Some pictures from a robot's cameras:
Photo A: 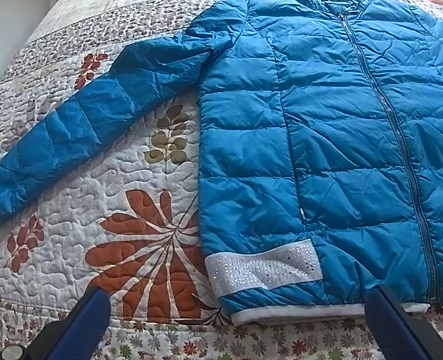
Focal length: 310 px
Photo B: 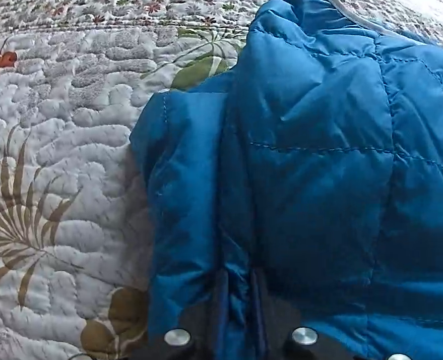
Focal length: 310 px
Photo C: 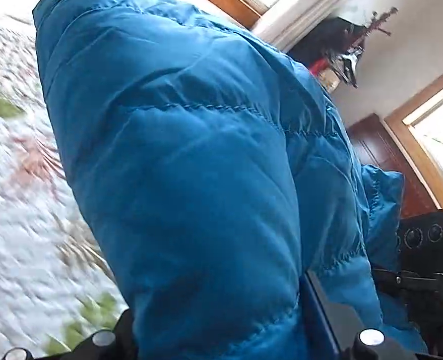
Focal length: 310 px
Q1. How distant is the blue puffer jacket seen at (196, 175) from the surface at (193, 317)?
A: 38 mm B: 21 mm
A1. A

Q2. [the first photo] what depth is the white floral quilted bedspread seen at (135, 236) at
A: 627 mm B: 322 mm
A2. B

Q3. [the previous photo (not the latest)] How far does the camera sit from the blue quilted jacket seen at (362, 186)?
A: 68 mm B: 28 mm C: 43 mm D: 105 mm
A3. D

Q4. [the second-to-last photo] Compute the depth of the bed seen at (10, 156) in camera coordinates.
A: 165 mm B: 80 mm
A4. A

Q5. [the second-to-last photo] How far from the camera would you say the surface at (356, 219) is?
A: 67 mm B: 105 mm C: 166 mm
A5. B

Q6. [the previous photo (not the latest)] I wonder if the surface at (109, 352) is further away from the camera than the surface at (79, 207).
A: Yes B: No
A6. B

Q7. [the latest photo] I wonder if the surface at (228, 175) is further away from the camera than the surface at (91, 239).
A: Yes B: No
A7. B

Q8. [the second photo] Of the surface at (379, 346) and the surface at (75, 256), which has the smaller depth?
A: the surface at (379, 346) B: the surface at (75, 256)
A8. A

